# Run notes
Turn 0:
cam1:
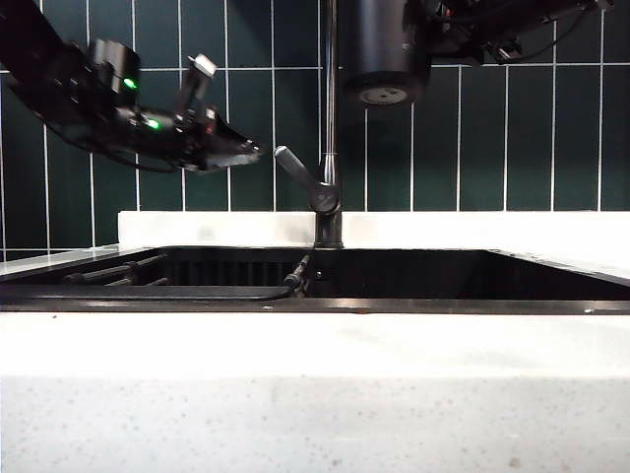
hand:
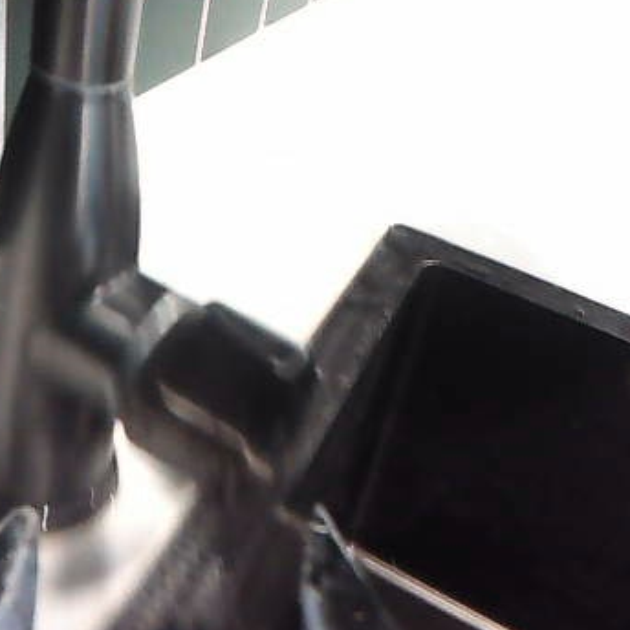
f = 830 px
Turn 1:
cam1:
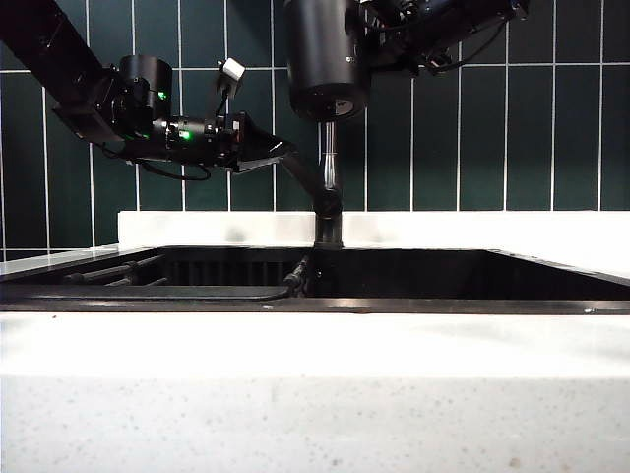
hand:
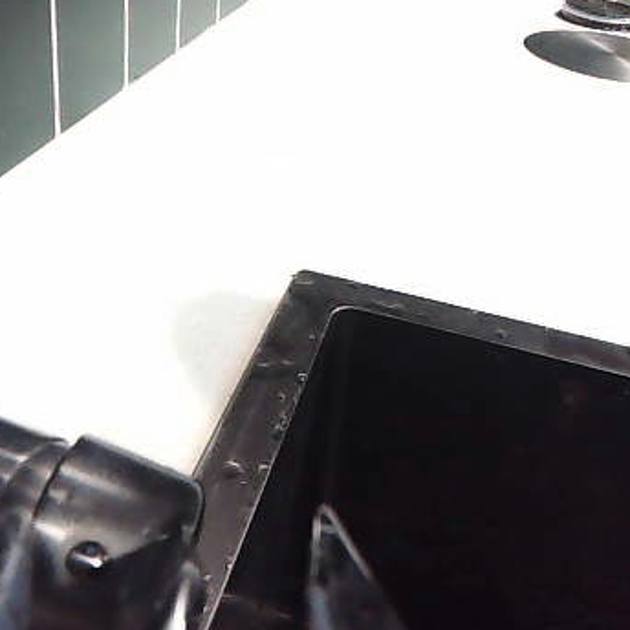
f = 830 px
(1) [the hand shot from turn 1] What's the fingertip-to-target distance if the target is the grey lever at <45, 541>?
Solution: approx. 0.078 m
